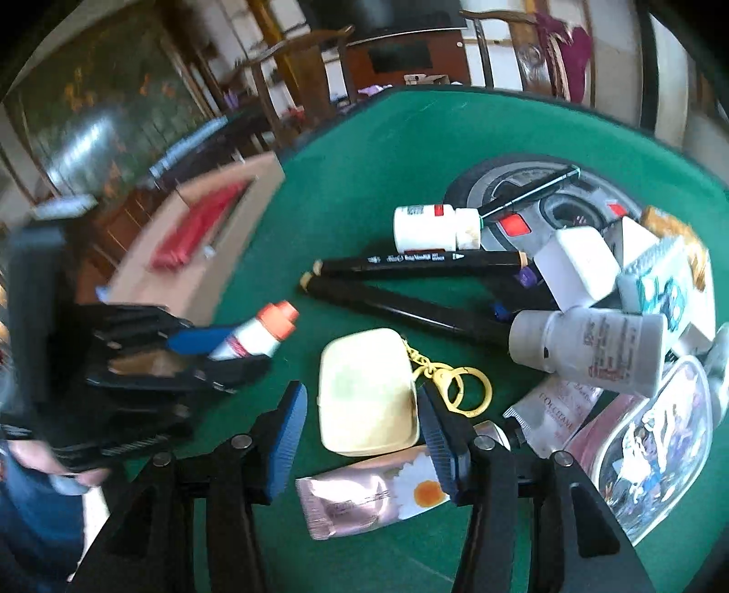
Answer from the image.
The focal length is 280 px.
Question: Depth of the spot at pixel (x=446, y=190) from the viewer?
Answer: ~8.9 inches

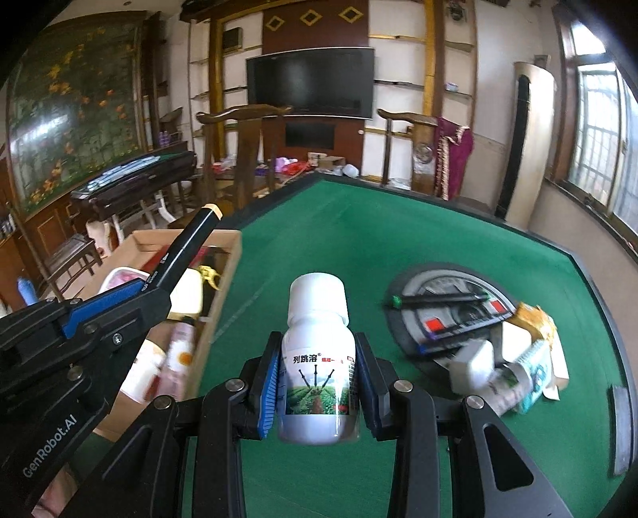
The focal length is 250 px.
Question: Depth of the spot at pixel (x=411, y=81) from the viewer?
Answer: ~57.0 inches

